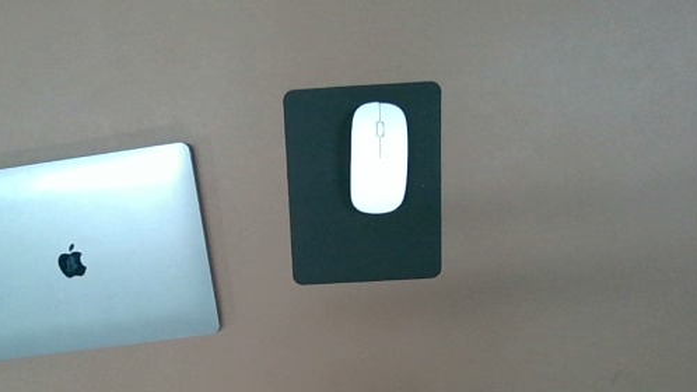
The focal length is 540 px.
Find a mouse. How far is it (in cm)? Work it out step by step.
Position in the image: (379, 132)
Edge pixels: (379, 102), (379, 213)
Span in pixels = 213 − 102 = 111 px
Real span ≈ 11.2 cm
Distance = focal length × real span / span in pixels = 540 × 11.2 / 111 = 54.5 cm
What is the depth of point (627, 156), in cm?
57.4
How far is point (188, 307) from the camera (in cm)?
61.0
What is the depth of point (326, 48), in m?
0.556
